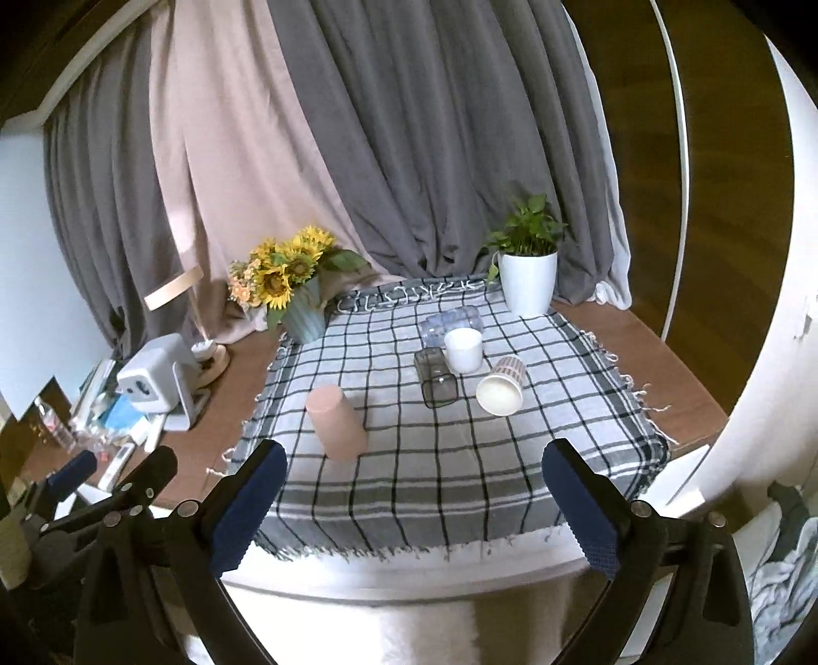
1. To push the pink cup at 336,423 away from the white cup at 464,342, which side of the pink cup at 336,423 does my hand go on, right or left, from the camera's view?
Right
2. Moving the pink cup at 336,423 only sideways to close the gap with the white cup at 464,342, does it go left or right?
Right
